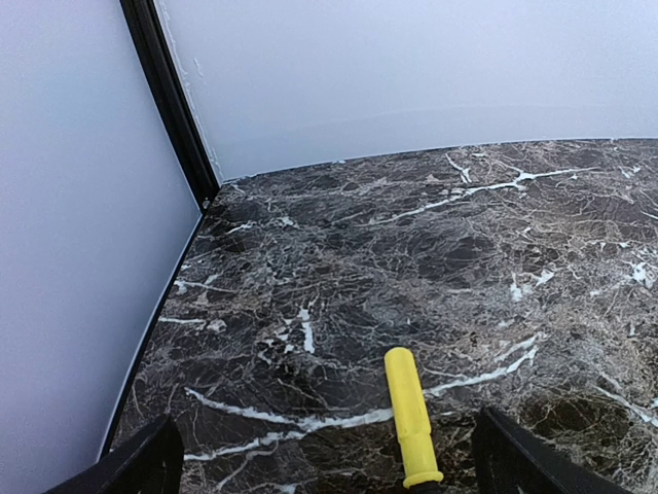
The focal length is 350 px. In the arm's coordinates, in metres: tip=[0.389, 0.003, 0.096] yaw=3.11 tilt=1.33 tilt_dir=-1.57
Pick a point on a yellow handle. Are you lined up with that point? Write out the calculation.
Yellow handle: pixel (409, 412)
Spot straight below the gripper: below the image
Gap right in the image: about 0.030 m
Gap up in the image: about 0.036 m
Image right, in the arm's axes = (cos(yaw), sin(yaw)) = (cos(3.11), sin(3.11)) = (-1.000, 0.032)
Image up, in the arm's axes = (-sin(yaw), cos(yaw)) = (-0.032, -1.000)
Move = gap right * image right + gap up * image up = 0.030 * (-1.000, 0.032) + 0.036 * (-0.032, -1.000) = (-0.031, -0.035) m
Target = tip + move = (0.389, 0.003) + (-0.031, -0.035) = (0.358, -0.032) m
Distance to move = sqrt((-0.031)^2 + (-0.035)^2) = 0.047 m
Lined up (within 0.02 m)? 0.047 >= 0.02, so no
